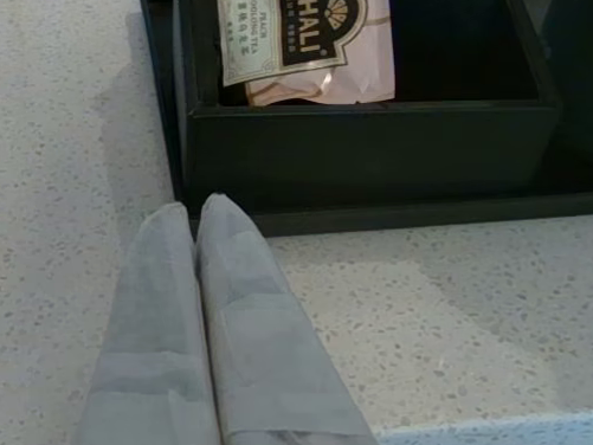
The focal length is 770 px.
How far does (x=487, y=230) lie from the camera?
405 mm

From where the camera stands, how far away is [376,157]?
1.224ft

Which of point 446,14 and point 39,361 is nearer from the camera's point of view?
point 39,361

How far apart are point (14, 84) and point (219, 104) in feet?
0.510

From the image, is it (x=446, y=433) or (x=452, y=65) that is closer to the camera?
(x=446, y=433)

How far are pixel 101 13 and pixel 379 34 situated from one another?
0.245m

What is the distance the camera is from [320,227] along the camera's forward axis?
0.379 m

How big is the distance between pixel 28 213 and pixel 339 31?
17.0cm

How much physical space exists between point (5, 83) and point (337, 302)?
0.249 metres

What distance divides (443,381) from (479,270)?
0.071 m

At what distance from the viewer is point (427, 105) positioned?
363mm

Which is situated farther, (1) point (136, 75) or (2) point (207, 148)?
(1) point (136, 75)

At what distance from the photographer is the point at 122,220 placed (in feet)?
1.241

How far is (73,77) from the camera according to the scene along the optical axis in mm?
467

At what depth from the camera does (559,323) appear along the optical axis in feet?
1.200

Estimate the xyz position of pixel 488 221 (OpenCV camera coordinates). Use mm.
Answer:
(90, 1, 405)

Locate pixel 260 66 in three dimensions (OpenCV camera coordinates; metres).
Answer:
(-0.018, -0.071, 0.369)

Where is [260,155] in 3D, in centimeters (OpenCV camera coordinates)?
(-1.7, -2.9, 35.8)

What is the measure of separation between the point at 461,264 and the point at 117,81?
0.228 meters

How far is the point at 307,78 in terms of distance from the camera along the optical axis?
36.4cm

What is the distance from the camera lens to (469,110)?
0.366 meters
